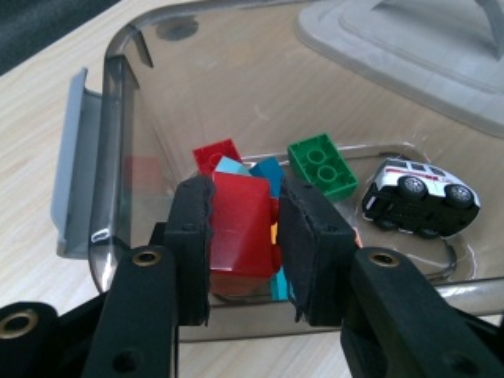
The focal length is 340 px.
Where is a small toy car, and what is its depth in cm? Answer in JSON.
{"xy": [418, 200], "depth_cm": 21.3}
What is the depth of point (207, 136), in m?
0.279
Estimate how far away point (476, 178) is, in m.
0.262
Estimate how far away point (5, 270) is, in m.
0.253
